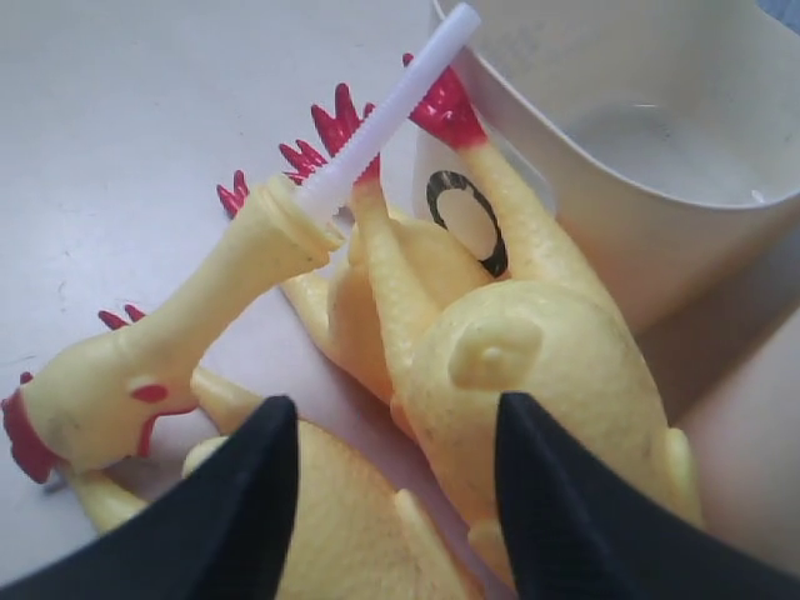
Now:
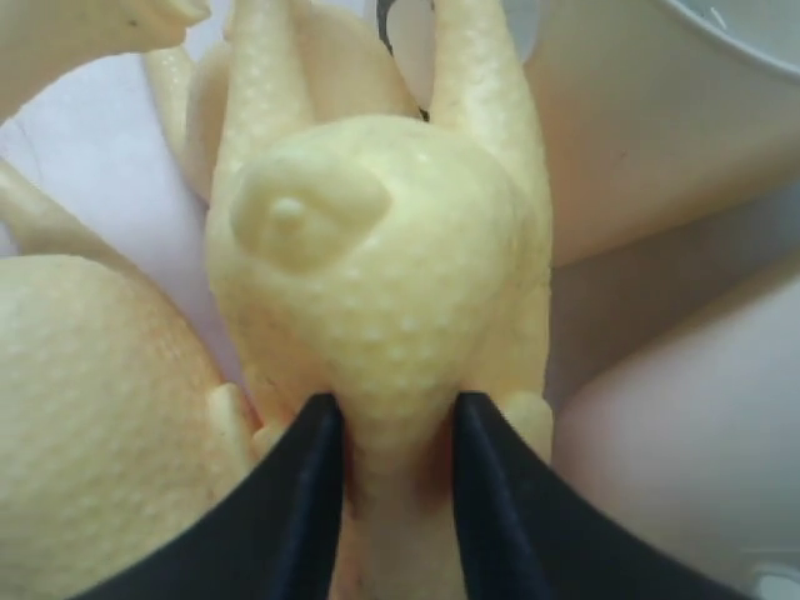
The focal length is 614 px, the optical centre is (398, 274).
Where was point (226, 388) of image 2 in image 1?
[404, 492]
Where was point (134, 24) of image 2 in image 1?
[310, 259]
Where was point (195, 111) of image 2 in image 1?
[333, 303]
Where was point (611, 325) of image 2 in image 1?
[666, 391]
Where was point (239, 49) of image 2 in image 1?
[370, 262]
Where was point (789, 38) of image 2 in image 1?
[739, 135]
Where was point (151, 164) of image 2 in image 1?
[294, 344]
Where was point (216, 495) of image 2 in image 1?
[421, 568]
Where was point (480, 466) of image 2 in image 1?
on the gripper
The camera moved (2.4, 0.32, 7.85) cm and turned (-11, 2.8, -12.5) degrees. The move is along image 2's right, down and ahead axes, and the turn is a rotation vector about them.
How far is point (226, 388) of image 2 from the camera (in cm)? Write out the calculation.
In image 1: (404, 492)
Lens distortion: small
With the camera's turn undone = (404, 492) rotated by (11, -2.8, 12.5) degrees = (342, 361)
Parallax in x = 342 − 226 = 116 px
Pixels from centre = 342 − 398 = -56 px
Depth = (focal length × move right − pixels from centre × move ahead) / parallax = (614 × 2.4 − (-56) × 7.85) / 116 = (1473.6 − (-439.6)) / 116 = 1913.2 / 116 = 16.5 cm
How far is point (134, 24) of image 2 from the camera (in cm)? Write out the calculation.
In image 1: (310, 259)
Lens distortion: small
With the camera's turn undone = (310, 259) rotated by (11, -2.8, 12.5) degrees = (295, 116)
Parallax in x = 295 − 134 = 161 px
Pixels from centre = 295 − 398 = -103 px
Depth = (focal length × move right − pixels from centre × move ahead) / parallax = (614 × 2.4 − (-103) × 7.85) / 161 = (1473.6 − (-808.55)) / 161 = 2282.15 / 161 = 14.2 cm
